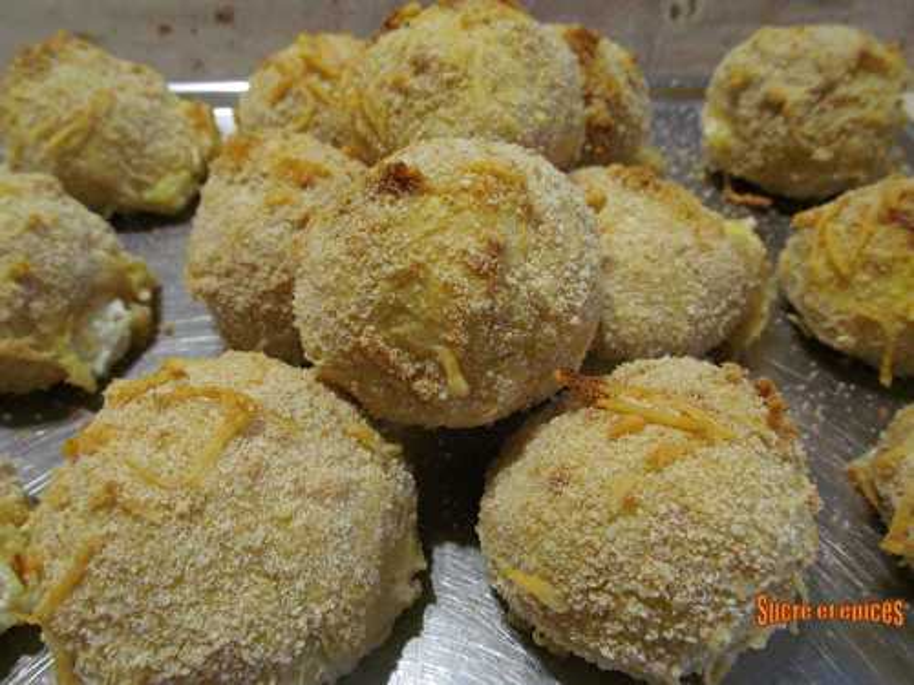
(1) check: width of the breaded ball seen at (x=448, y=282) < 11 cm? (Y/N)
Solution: Y
